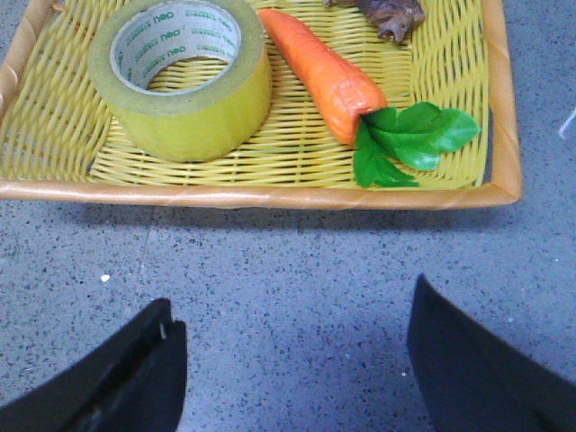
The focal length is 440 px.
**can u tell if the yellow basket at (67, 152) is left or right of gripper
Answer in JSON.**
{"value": "left"}

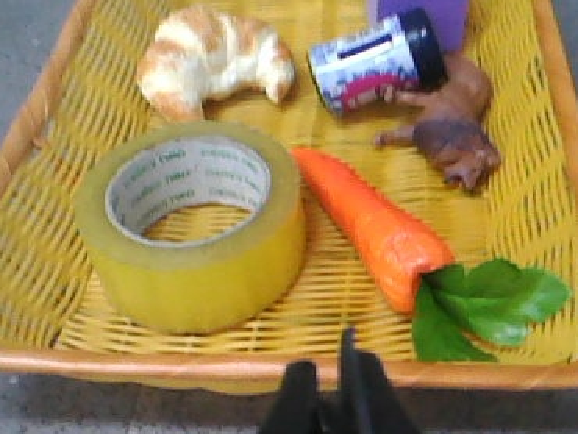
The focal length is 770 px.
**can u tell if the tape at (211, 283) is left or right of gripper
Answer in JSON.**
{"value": "left"}

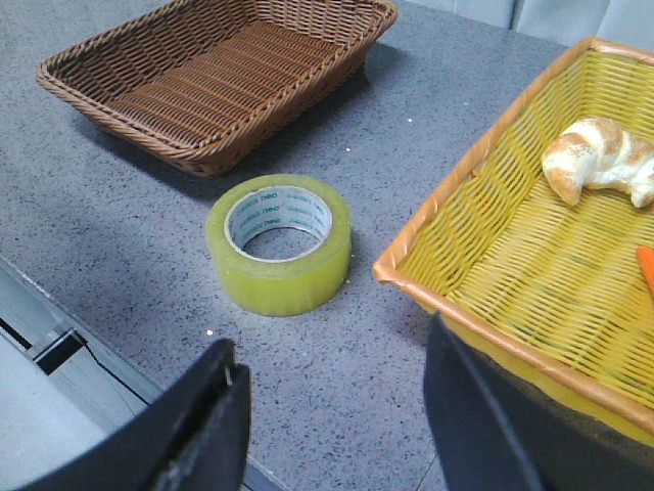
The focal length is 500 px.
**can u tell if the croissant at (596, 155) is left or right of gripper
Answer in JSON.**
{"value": "right"}

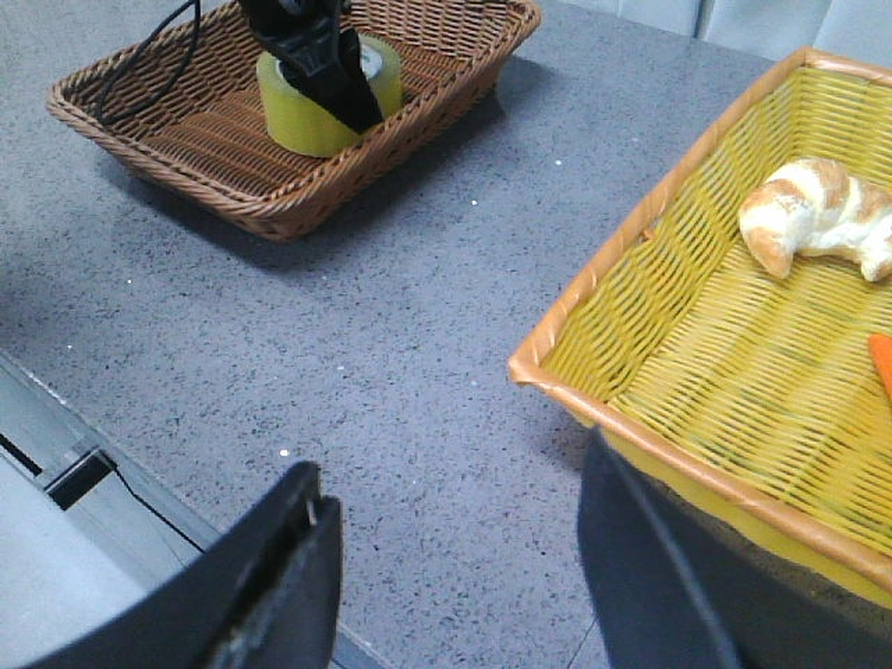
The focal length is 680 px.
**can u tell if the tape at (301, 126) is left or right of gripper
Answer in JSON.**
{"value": "left"}

